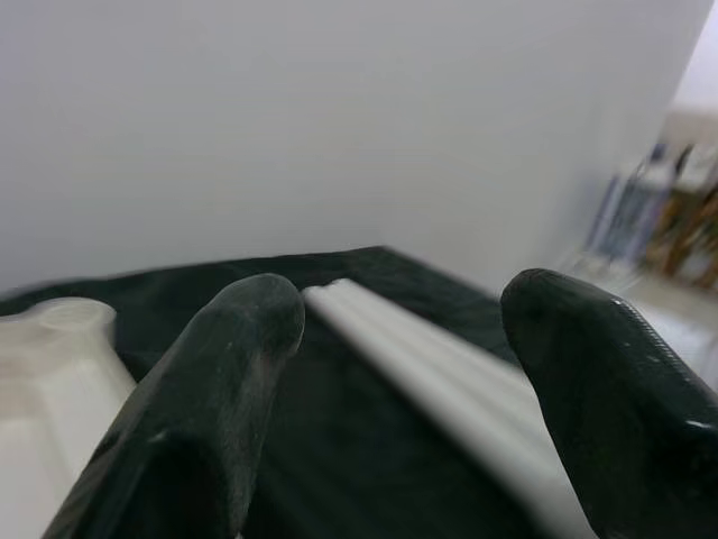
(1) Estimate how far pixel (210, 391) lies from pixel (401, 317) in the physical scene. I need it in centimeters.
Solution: 50.5 centimeters
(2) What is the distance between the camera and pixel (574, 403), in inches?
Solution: 2.9 inches
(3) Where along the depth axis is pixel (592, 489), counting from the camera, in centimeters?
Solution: 7.1 centimeters
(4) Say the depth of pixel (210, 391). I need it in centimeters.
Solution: 6.0 centimeters
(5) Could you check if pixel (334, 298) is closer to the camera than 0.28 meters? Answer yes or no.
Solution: no
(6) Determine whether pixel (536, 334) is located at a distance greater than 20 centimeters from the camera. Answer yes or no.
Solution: no
